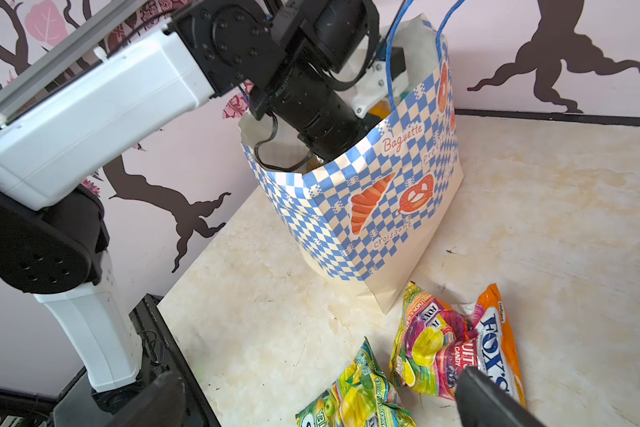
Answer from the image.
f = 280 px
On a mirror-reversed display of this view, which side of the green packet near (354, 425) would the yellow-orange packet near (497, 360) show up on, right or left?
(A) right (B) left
(B)
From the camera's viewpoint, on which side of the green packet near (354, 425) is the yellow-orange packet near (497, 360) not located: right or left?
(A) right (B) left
(B)
